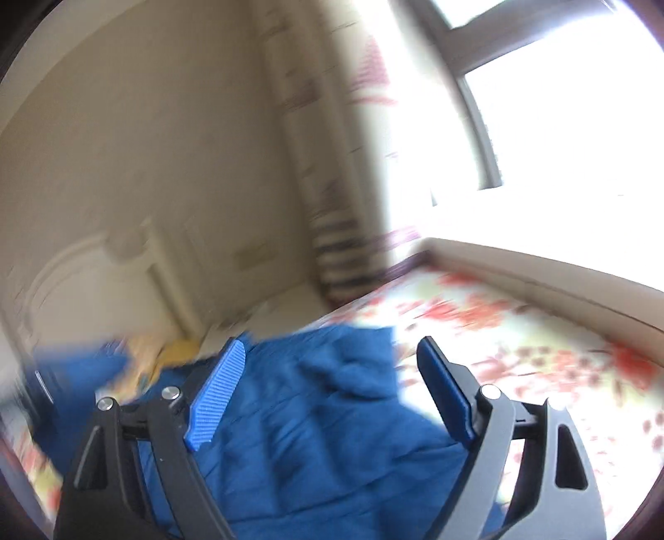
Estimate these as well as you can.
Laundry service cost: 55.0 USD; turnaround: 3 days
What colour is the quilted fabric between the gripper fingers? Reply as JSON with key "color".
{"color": "blue"}
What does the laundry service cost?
The laundry service costs 55.0 USD.
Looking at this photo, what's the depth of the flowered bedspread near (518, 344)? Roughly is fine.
21 centimeters
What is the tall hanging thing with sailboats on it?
It is a curtain.
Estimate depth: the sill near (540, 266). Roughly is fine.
22 centimeters
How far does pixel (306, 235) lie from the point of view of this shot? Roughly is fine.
107 centimeters
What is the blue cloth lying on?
a floral-patterned bed cover
